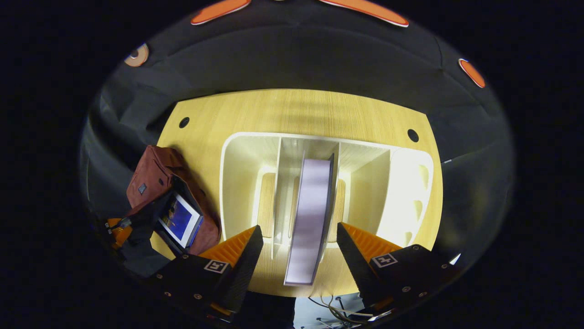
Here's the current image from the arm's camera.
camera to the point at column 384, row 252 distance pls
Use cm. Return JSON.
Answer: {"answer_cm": 7.7}
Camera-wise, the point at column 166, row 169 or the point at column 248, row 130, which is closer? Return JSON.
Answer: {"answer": "point at column 166, row 169"}
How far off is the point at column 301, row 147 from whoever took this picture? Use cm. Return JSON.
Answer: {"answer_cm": 23.5}
